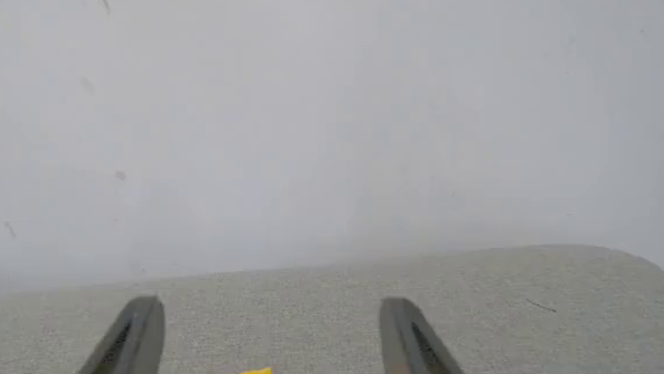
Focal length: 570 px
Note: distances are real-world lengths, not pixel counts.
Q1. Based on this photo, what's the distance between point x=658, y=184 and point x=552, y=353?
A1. Just about 13 inches.

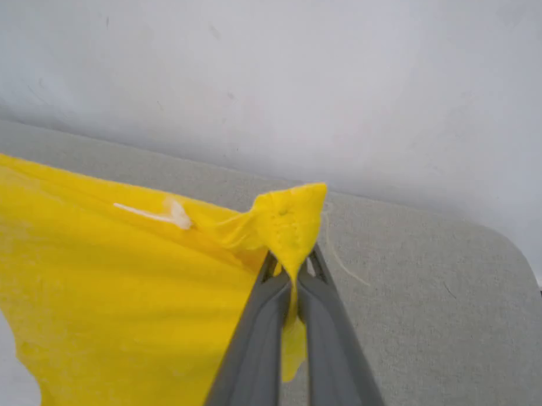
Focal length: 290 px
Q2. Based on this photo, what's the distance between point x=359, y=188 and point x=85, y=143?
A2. Just about 17 inches.

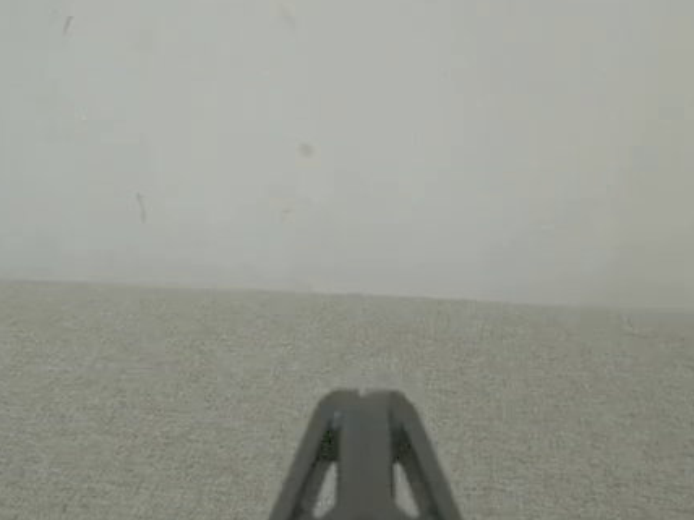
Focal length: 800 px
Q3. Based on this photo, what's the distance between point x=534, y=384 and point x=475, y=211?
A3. Just about 9 inches.

